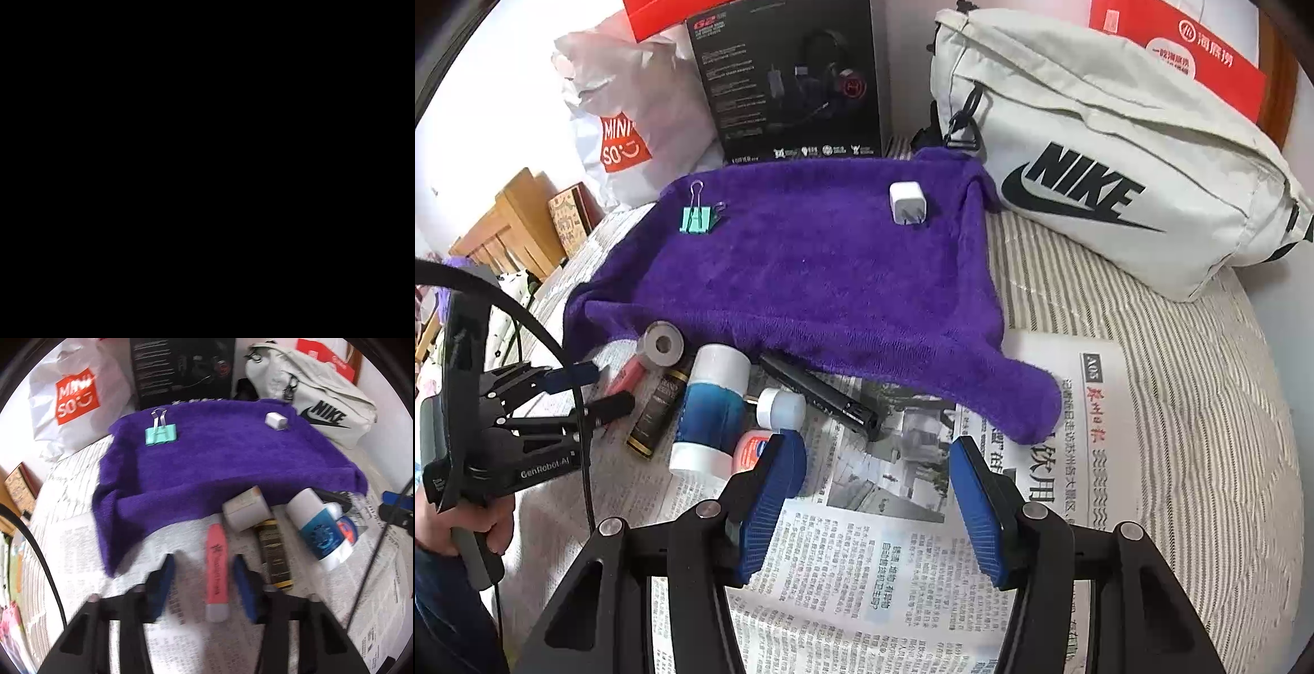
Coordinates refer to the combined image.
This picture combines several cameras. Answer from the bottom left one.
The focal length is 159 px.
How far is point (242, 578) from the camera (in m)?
0.090
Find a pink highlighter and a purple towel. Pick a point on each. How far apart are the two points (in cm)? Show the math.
Pink highlighter: pixel (217, 570), depth ≈ 11.5 cm
Purple towel: pixel (232, 462), depth ≈ 18.3 cm
Gap in the image plane ≈ 11.0 cm
Depth gap = 18.3 - 11.5 = 6.8 cm
Straight-line distance = √(gap in the image plane² + depth gap²) = √(11.0² + 6.8²) = 12.9 cm
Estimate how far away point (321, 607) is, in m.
0.053
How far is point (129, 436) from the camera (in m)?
0.193
